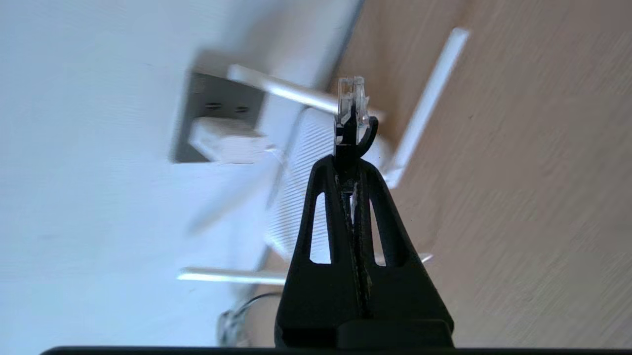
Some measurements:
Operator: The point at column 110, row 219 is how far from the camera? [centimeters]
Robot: 30.0 centimeters
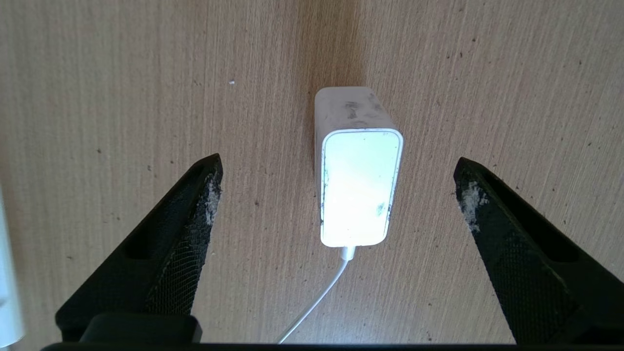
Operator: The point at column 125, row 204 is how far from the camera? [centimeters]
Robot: 17.1 centimeters
